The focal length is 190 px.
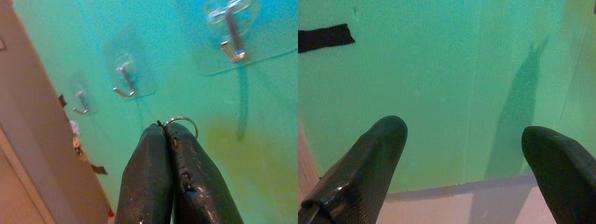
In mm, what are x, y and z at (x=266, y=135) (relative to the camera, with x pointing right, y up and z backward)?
(80, -17, -128)

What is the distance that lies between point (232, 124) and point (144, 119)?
0.093m

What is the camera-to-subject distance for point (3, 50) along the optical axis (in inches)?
37.32

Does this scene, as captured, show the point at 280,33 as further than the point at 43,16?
No

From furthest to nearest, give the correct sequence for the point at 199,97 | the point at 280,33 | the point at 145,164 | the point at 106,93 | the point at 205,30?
the point at 106,93
the point at 199,97
the point at 205,30
the point at 280,33
the point at 145,164

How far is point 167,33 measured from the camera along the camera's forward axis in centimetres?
14.8

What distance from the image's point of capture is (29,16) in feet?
1.000

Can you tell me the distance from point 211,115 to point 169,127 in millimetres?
72

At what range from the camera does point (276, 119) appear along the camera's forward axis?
121mm

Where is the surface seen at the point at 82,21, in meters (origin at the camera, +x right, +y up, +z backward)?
(-0.077, 0.101, -0.214)

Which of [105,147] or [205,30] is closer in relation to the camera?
[205,30]

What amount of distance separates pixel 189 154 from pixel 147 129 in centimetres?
2.6

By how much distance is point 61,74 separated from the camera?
30.4 cm

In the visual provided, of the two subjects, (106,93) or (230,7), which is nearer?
(230,7)

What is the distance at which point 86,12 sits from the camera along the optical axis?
20.3 cm

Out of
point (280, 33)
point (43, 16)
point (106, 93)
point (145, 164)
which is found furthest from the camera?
point (43, 16)

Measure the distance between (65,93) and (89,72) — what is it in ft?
0.332

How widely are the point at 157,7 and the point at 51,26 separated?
196mm

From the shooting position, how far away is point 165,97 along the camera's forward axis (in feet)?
0.570

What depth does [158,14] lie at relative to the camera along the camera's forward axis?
146 millimetres

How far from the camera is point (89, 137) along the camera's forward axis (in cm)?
32.6

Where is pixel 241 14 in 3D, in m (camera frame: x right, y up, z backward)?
(0.053, 0.056, -0.109)

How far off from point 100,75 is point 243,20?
16.6 cm
